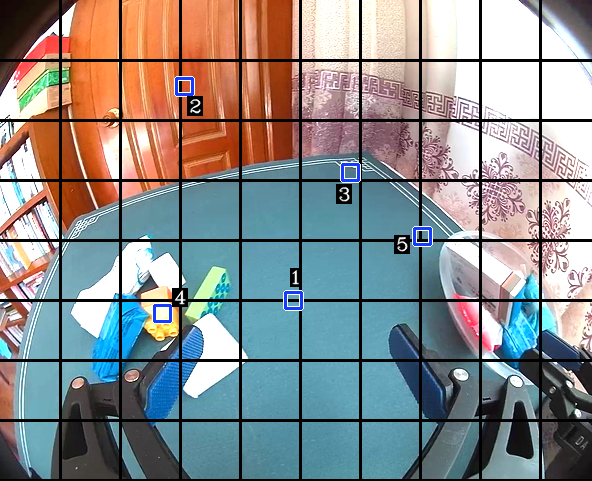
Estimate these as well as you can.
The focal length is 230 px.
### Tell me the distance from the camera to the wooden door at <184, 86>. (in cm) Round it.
52 cm

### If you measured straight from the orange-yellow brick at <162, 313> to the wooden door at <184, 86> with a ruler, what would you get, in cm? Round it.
76 cm

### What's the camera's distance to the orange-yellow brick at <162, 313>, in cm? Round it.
18 cm

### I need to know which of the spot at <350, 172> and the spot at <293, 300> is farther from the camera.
the spot at <350, 172>

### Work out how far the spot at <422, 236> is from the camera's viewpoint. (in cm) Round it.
30 cm

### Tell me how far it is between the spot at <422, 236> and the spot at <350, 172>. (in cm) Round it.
22 cm

